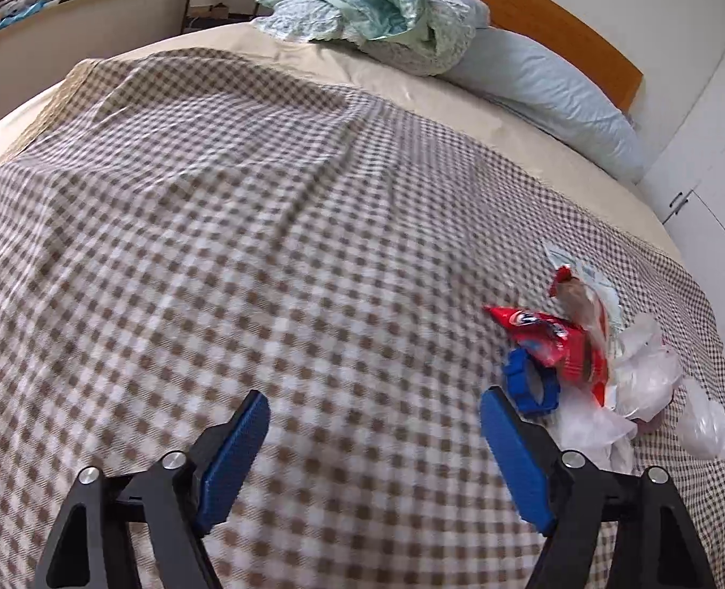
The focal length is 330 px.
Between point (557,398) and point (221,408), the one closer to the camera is point (221,408).
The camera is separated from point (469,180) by 0.388 m.
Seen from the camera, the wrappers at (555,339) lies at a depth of 0.188 m.
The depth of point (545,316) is 0.203 m.
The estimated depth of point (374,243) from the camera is 0.223 m.
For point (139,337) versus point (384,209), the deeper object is point (384,209).
